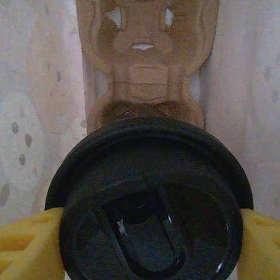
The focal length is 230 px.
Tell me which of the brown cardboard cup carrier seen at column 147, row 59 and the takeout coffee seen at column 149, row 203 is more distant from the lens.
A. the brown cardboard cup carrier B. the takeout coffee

A

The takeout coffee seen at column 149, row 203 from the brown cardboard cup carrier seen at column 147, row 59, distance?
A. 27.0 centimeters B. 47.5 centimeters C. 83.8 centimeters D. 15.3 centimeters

D

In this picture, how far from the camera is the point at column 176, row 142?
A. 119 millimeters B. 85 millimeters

B

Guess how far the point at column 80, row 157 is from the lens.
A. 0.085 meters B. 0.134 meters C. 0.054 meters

A

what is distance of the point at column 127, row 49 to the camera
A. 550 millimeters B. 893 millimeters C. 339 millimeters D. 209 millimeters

D

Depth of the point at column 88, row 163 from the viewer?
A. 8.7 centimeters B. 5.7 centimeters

A

